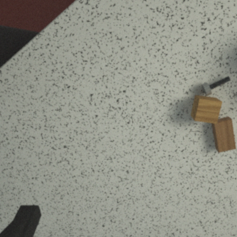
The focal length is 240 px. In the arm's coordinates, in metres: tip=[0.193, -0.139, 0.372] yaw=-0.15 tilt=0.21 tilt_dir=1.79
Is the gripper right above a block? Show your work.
Block: at (206, 109)
Going straight down, the gripper lands at: (145, 102)
Offset right in the image: about 0.086 m
Offset up in the image: about -0.001 m
Image right, in the arm's axes = (cos(yaw), sin(yaw)) = (cos(-0.15), sin(-0.15)) = (0.989, -0.149)
Image up, in the arm's axes = (-sin(yaw), cos(yaw)) = (0.149, 0.989)
Move = offset right * image right + offset up * image up = 0.086 * (0.989, -0.149) + (-0.001) * (0.149, 0.989) = (0.085, -0.014) m
Goal = tip + move = (0.193, -0.139) + (0.085, -0.014) = (0.278, -0.153) m
Distance to move = sqrt(0.085^2 + (-0.014)^2) = 0.086 m
Lined up (within 0.02 m)? 0.086 >= 0.02, so no
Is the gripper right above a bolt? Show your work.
Bolt: at (214, 85)
Going straight down, the gripper lands at: (145, 102)
Offset right in the image: about 0.098 m
Offset up in the image: about 0.029 m
Image right, in the arm's axes = (cos(yaw), sin(yaw)) = (cos(-0.15), sin(-0.15)) = (0.989, -0.149)
Image up, in the arm's axes = (-sin(yaw), cos(yaw)) = (0.149, 0.989)
Move = offset right * image right + offset up * image up = 0.098 * (0.989, -0.149) + 0.029 * (0.149, 0.989) = (0.101, 0.014) m
Goal = tip + move = (0.193, -0.139) + (0.101, 0.014) = (0.294, -0.125) m
Distance to move = sqrt(0.101^2 + 0.014^2) = 0.102 m
Lined up (within 0.02 m)? 0.102 >= 0.02, so no
